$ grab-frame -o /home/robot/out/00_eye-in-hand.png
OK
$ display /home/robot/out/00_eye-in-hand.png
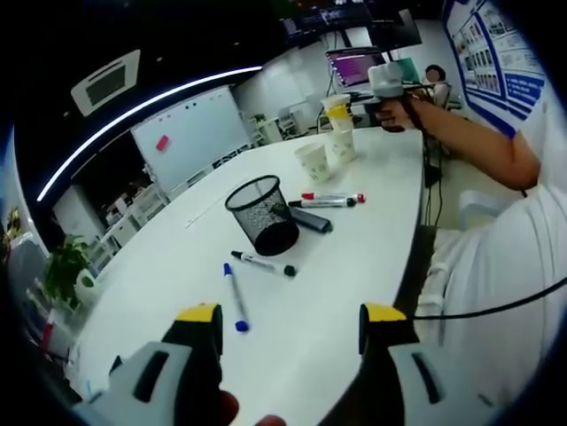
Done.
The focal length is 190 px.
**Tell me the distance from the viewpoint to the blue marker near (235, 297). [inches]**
9.0

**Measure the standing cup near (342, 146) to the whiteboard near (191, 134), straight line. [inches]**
49.1

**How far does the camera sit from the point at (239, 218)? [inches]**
10.0

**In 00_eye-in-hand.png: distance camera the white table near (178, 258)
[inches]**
15.7

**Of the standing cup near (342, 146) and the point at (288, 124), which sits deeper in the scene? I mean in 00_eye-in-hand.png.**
point at (288, 124)

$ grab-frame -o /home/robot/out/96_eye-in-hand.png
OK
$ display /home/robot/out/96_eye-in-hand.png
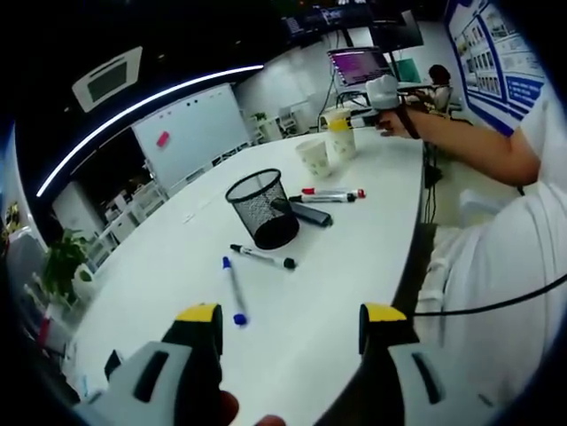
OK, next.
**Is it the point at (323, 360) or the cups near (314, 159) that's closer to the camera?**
point at (323, 360)

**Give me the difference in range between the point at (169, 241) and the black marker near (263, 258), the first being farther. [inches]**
7.9

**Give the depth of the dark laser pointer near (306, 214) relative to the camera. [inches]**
12.2

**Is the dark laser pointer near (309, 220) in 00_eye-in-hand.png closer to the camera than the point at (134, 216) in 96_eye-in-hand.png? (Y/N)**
Y

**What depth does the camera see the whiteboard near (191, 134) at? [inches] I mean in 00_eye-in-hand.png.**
46.6

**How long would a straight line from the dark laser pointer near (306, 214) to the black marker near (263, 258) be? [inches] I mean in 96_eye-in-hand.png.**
4.0

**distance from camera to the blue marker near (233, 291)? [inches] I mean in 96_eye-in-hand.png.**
8.9

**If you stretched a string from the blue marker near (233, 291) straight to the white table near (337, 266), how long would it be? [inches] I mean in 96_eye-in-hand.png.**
5.5

